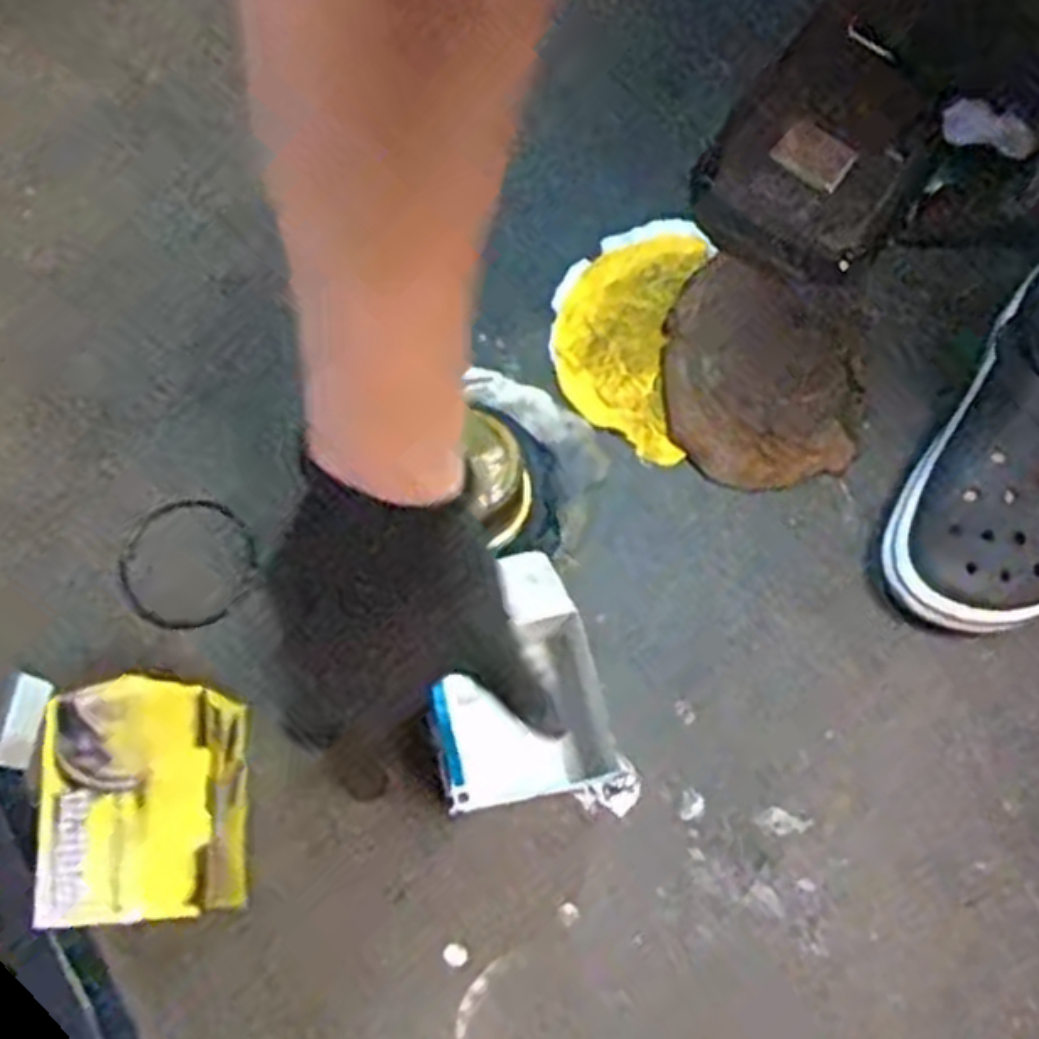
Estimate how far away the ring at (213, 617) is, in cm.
72.8
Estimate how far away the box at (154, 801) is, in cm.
61.5
